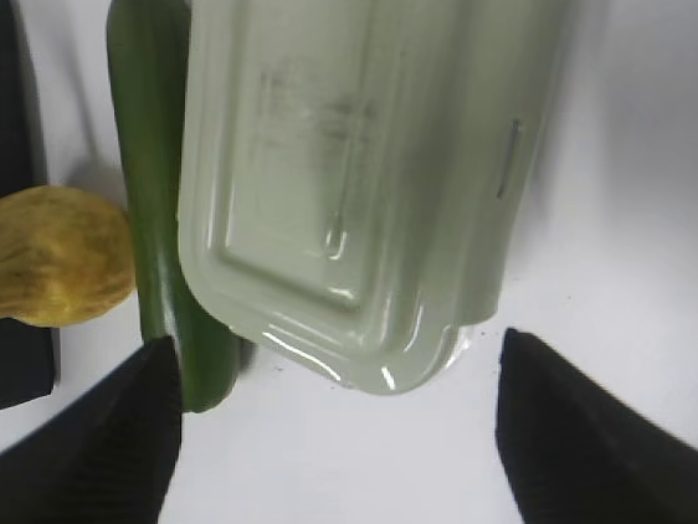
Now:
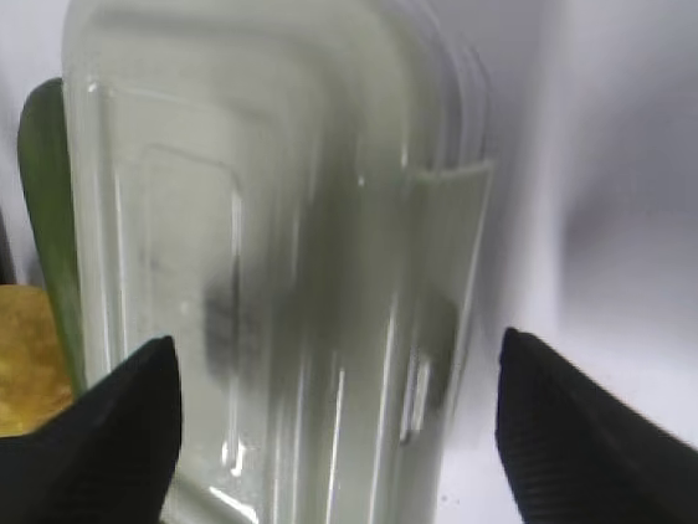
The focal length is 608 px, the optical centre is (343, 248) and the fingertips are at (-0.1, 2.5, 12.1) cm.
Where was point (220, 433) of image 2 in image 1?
[324, 223]
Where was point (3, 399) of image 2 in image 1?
[57, 278]
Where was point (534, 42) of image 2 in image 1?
out of view
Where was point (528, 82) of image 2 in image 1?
out of view
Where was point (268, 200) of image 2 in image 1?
out of view
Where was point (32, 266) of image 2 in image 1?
[72, 176]
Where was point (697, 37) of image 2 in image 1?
out of view
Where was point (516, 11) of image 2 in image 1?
out of view
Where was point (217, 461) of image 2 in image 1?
[318, 249]
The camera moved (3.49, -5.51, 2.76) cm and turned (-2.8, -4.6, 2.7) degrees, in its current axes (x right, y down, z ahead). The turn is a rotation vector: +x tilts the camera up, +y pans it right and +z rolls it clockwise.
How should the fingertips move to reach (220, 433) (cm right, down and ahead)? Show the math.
In image 1: (324, 223)
Lens distortion: small
Corrected for the turn = (324, 223) rotated by (2.8, 4.6, -2.7) degrees = (371, 193)
Shift in y = 193 − 433 = -240 px
Pixels from centre = 193 − 248 = -55 px
Depth = (focal length × move down − pixels from centre × move ahead) / shift = (608 × (-5.51) − (-55) × 2.76) / (-240) = (-3350.08 − (-151.8)) / (-240) = -3198.28 / (-240) = 13.3 cm
Right of the camera = (x − centre x) × depth / focal length = (220 − 343) × 13.3 / 608 = -2.7 cm
Down from the camera = (y − centre y) × depth / focal length = (433 − 248) × 13.3 / 608 = 4.0 cm
Offset = (right, down, depth) − fingertips = (-2.7, 4.0, 13.3) − (-0.1, 2.5, 12.1) = (-2.6, 1.5, 1.2) cm
Between the fingers? no
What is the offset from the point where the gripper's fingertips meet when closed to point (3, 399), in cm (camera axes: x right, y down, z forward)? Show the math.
In image 1: (57, 278)
Lens distortion: small
Corrected for the turn = (57, 278) rotated by (2.8, 4.6, -2.7) degrees = (116, 260)
Shift in y = 260 − 399 = -139 px
Pixels from centre = 260 − 248 = 12 px
Depth = (focal length × move down − pixels from centre × move ahead) / shift = (608 × (-5.51) − 12 × 2.76) / (-139) = (-3350.08 − 33.12) / (-139) = -3383.2 / (-139) = 24.3 cm
Right of the camera ≈ -13.4 cm
Down from the camera ≈ 6.0 cm
Offset = (right, down, depth) − fingertips = (-13.4, 6.0, 24.3) − (-0.1, 2.5, 12.1) = (-13.3, 3.5, 12.2) cm
Between the fingers? no
